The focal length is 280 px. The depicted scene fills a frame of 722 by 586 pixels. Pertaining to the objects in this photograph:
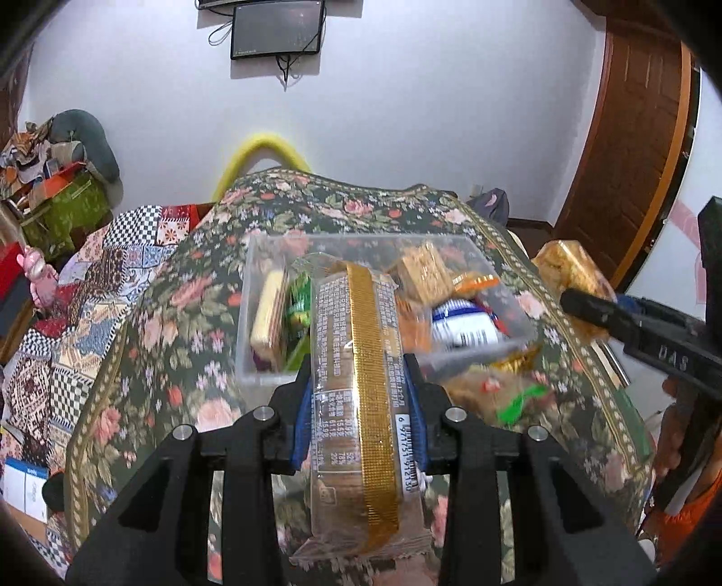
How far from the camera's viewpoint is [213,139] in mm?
1053

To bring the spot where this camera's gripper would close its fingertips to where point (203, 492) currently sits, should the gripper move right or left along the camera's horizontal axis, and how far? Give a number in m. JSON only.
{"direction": "left", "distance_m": 0.043}

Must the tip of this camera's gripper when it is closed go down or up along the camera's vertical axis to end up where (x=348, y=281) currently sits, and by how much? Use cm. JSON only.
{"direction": "up", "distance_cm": 3.9}

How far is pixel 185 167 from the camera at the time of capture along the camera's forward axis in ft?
3.606

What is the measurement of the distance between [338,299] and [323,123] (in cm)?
133.2

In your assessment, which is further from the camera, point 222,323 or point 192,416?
point 222,323

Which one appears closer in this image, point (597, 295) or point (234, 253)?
point (597, 295)

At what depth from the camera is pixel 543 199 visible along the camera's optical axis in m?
1.743

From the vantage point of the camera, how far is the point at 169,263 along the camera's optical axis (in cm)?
38.6

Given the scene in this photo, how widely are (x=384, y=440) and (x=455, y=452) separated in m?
0.024

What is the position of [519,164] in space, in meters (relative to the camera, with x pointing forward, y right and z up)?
(1.493, 1.054, 0.848)

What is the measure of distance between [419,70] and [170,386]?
150.7 cm

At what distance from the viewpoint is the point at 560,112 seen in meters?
1.218

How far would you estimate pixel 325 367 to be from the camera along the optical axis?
3.87 inches

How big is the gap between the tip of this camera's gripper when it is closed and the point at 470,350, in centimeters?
11.0

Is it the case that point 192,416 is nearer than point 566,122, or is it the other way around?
point 192,416

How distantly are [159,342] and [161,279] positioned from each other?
0.150 metres

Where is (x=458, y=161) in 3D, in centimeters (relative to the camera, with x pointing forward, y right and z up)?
(142.8, 56.8, 76.2)

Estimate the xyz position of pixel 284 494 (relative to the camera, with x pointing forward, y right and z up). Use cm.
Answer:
(16.3, -5.9, -15.4)

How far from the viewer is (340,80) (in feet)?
3.317

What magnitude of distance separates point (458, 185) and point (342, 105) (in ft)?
2.793

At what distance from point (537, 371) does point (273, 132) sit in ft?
4.472

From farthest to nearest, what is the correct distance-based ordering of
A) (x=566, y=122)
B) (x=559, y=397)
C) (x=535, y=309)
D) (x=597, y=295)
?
(x=566, y=122), (x=535, y=309), (x=559, y=397), (x=597, y=295)

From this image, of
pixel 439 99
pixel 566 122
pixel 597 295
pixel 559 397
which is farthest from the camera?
pixel 566 122

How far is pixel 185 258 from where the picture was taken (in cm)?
38.3

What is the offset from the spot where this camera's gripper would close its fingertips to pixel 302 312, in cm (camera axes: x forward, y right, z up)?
(9.2, -4.8, 1.7)

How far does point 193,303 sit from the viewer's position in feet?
0.926
